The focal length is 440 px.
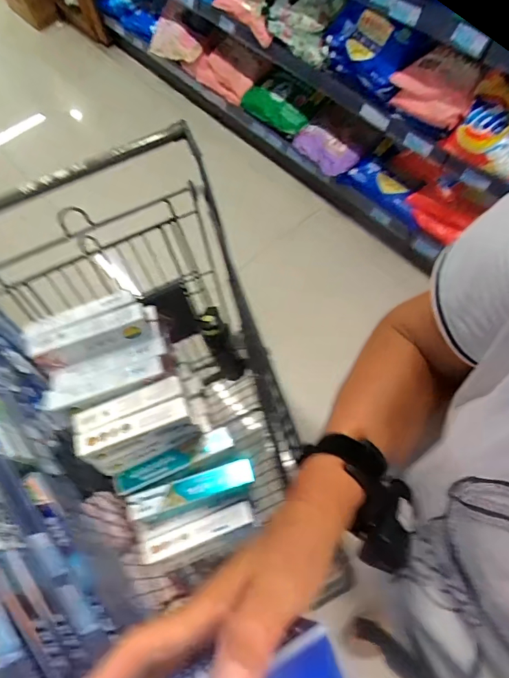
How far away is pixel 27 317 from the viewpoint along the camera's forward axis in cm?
87.7

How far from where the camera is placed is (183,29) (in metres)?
2.252

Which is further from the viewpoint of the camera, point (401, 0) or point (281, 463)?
point (401, 0)

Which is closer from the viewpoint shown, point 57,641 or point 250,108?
point 57,641

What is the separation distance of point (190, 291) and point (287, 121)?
4.628ft

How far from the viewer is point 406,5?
128.1 cm

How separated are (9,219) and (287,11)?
1503 millimetres

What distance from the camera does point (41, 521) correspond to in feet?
2.959

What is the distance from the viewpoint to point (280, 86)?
2.012m

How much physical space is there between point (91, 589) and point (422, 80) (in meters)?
1.607

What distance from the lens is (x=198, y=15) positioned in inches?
83.87

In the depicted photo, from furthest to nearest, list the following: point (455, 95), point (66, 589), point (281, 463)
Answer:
point (455, 95) → point (281, 463) → point (66, 589)

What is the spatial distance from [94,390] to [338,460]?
643 millimetres

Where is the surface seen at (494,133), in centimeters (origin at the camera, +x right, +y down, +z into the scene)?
(68.7, -59.0, 126.7)

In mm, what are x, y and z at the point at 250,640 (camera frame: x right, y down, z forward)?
(-2, 143, 209)

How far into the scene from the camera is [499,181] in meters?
1.327

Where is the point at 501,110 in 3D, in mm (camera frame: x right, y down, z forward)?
(704, -651, 1258)

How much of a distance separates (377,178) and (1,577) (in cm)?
172.6

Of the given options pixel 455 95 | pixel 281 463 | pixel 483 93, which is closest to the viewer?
pixel 281 463

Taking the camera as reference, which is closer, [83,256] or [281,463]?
[83,256]

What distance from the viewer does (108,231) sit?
840 millimetres

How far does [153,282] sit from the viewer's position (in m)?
0.949

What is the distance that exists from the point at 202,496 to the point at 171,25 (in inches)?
96.79
